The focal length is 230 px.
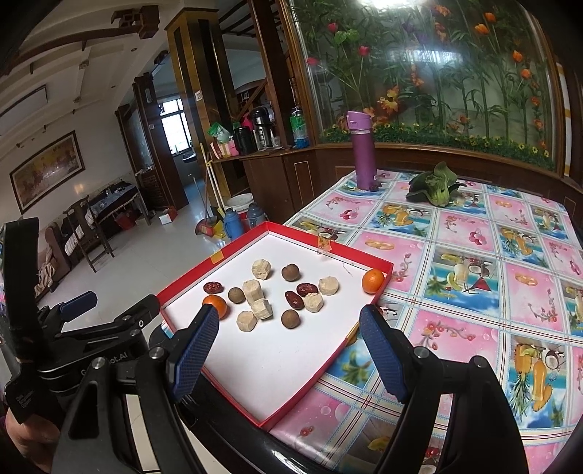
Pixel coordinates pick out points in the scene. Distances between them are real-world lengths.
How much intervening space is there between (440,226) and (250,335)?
39.2 cm

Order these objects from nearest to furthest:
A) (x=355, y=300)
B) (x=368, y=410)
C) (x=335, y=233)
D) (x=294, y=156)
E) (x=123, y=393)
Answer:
(x=123, y=393)
(x=368, y=410)
(x=355, y=300)
(x=335, y=233)
(x=294, y=156)

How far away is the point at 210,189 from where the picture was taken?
2155mm

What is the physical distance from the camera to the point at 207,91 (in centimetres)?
166.9

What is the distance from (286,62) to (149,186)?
336.9cm

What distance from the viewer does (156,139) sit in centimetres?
282.0

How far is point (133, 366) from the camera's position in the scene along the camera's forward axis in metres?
0.06

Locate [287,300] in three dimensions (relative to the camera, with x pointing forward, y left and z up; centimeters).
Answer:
(28.0, 0.5, -8.1)

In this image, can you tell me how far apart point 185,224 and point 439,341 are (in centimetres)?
294.9

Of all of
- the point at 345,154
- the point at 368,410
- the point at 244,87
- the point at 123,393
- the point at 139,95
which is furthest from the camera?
the point at 244,87

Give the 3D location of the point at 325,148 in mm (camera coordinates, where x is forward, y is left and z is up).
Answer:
(1428, -227, 599)

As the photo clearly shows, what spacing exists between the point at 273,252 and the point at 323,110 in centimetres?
136.1

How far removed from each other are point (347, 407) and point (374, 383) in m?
0.04

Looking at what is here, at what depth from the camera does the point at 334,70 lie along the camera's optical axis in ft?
3.78

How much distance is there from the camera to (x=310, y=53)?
3.775 feet

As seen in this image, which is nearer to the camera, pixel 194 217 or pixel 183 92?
pixel 183 92

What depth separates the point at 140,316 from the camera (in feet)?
0.42

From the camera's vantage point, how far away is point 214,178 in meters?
2.04

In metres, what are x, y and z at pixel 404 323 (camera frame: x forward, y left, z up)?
(0.227, -0.133, -0.101)

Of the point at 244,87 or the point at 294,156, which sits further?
the point at 244,87

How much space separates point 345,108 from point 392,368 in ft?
5.04

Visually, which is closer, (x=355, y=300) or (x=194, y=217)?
(x=355, y=300)

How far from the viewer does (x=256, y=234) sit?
421mm
